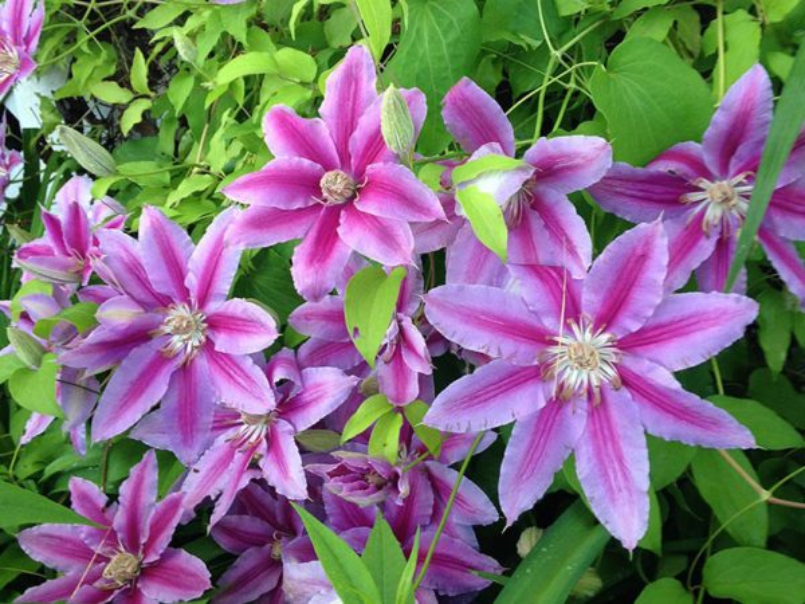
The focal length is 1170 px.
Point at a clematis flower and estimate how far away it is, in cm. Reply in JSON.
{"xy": [588, 375], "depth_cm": 54.1}
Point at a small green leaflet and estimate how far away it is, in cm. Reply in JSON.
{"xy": [370, 308], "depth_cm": 55.1}
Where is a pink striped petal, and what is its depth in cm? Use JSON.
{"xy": [615, 466], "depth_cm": 52.1}
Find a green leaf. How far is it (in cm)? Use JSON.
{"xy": [650, 99], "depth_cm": 54.0}
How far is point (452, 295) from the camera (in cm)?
52.4
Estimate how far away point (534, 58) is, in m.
0.643
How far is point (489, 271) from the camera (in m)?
0.545
